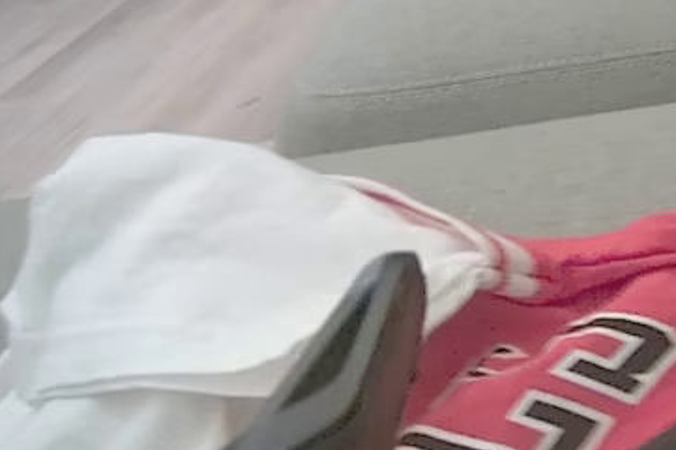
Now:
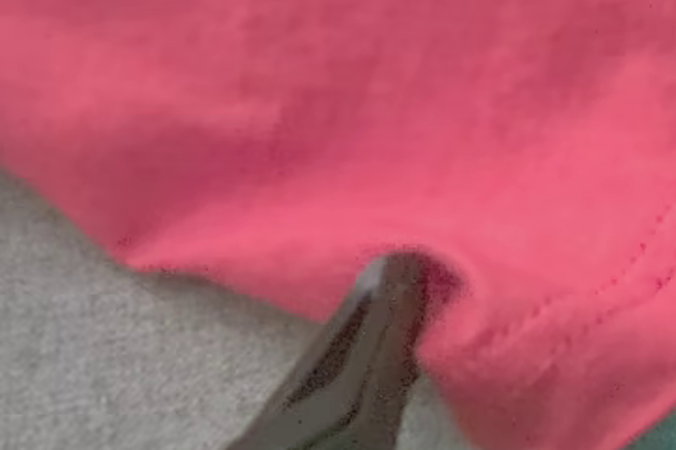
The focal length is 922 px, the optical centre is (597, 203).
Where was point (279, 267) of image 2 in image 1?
out of view
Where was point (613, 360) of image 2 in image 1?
out of view
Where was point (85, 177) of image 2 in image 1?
out of view
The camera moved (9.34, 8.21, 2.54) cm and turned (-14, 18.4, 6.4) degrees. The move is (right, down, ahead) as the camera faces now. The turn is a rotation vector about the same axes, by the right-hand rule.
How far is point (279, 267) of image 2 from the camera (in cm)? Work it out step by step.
Match in image 1: out of view, so can't triangulate
Depth by eye ~ 12.1 cm
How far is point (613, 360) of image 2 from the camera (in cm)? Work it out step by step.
Match in image 1: out of view, so can't triangulate
Depth by eye ~ 10.6 cm
